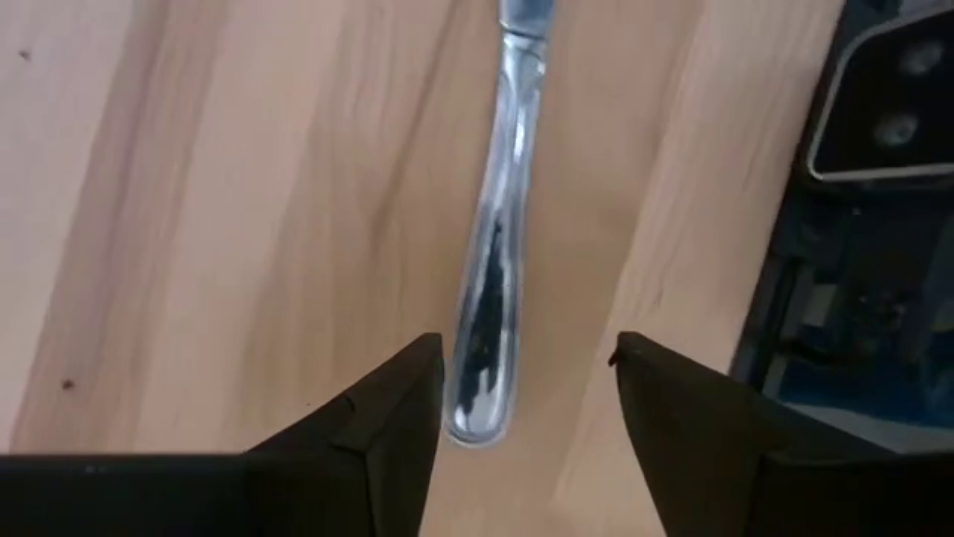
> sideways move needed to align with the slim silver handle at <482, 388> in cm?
left by 1.0 cm
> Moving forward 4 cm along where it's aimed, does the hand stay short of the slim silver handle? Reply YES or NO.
NO
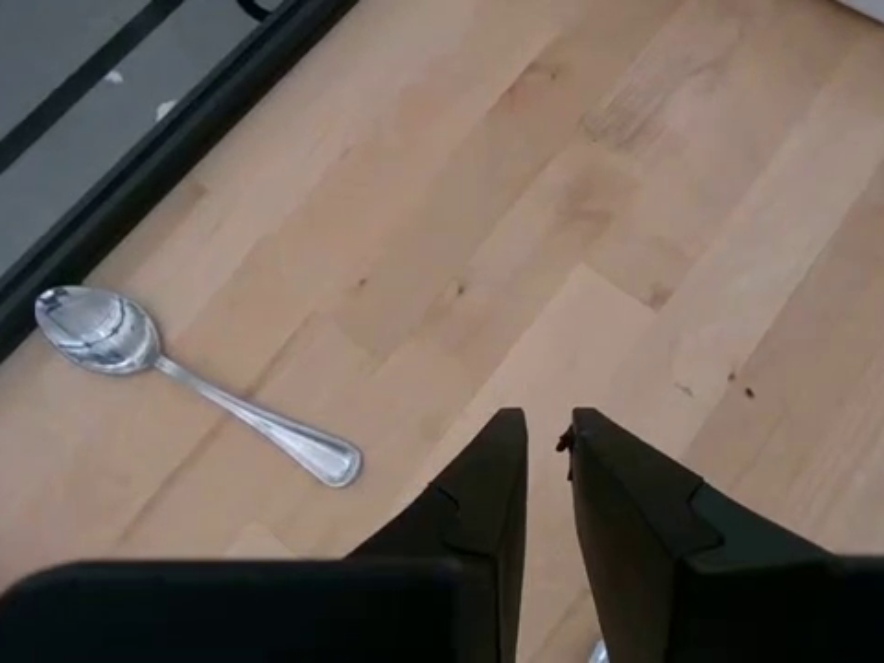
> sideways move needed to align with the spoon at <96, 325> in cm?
left by 20.4 cm
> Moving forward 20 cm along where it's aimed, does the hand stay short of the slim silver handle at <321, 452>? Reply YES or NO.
NO
